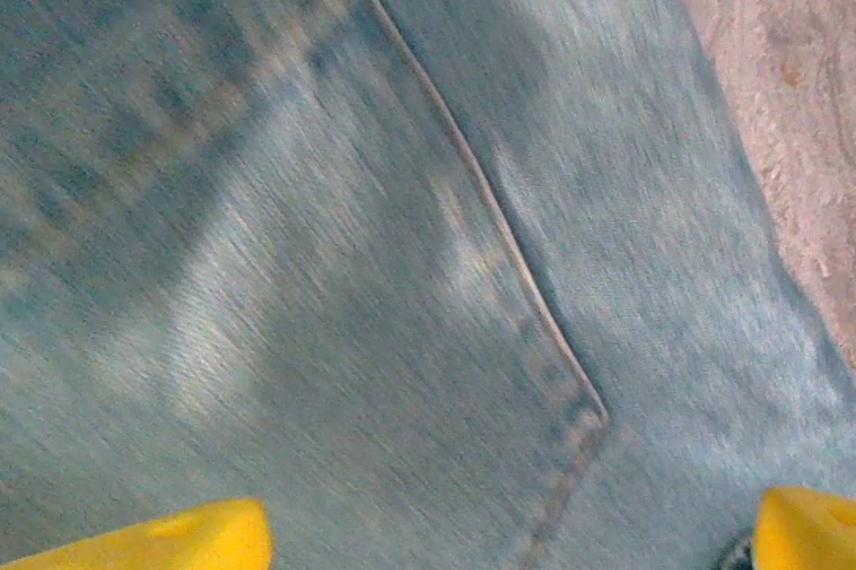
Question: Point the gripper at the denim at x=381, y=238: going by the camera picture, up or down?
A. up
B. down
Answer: A. up

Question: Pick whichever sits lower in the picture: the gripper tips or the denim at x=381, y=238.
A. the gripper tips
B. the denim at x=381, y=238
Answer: A. the gripper tips

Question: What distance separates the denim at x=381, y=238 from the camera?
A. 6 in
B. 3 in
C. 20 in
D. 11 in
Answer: A. 6 in

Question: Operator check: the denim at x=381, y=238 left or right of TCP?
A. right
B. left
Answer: B. left

